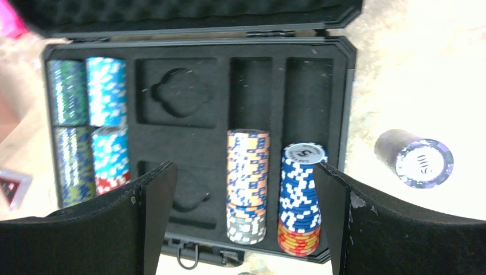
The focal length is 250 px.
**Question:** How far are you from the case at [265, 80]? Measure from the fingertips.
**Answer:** About 12.2 centimetres

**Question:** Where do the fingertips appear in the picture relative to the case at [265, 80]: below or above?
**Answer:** Below

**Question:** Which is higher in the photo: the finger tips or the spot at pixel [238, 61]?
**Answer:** The spot at pixel [238, 61]

